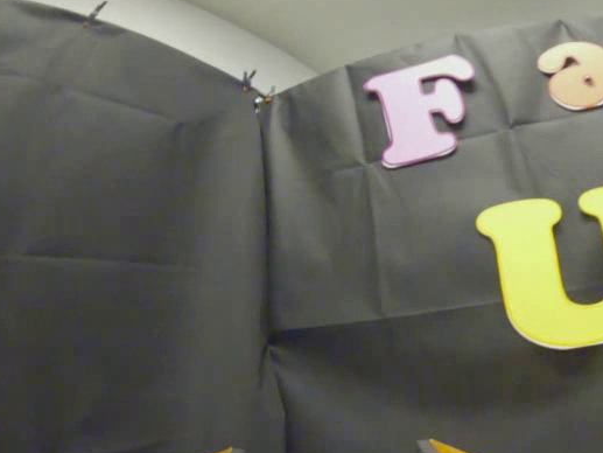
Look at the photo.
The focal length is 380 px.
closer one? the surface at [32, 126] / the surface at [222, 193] the surface at [32, 126]
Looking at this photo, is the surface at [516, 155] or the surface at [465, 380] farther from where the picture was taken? the surface at [516, 155]
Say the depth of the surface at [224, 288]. about 0.853 m
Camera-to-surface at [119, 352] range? about 0.595 m
